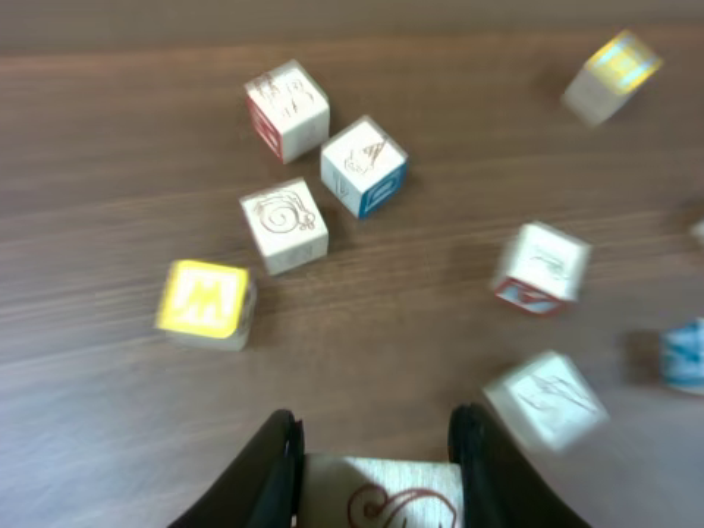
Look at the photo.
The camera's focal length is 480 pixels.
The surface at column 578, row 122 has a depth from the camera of 28 centimetres.
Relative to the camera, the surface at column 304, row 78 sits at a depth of 24 centimetres.
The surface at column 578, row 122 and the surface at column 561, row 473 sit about 20 centimetres from each other.
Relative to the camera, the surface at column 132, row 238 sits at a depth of 24 centimetres.
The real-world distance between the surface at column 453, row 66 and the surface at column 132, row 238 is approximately 21 centimetres.
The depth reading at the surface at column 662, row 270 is 25 centimetres.
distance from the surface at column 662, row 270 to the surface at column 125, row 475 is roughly 28 centimetres
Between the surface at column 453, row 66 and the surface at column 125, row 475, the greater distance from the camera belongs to the surface at column 453, row 66.
